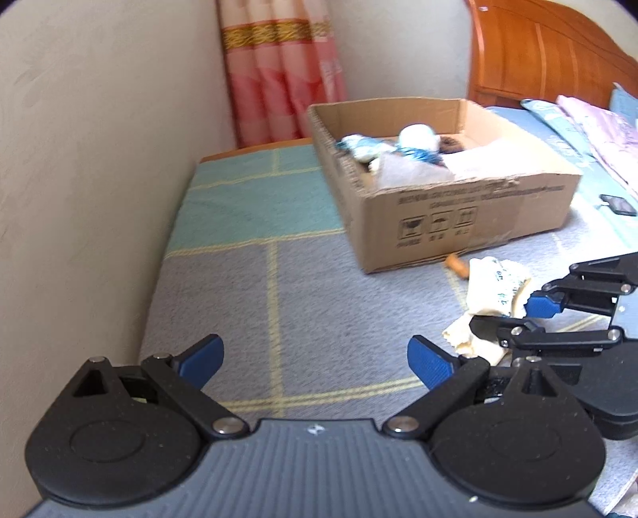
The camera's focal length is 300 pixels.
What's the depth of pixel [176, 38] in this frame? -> Its depth is about 31.4 centimeters.
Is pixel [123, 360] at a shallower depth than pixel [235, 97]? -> Yes
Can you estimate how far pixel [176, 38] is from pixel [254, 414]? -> The distance is about 49.7 centimeters.
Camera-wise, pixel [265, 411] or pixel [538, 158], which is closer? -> Should be pixel [265, 411].
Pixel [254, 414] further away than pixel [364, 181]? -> No
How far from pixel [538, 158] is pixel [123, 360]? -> approx 46.1 centimeters
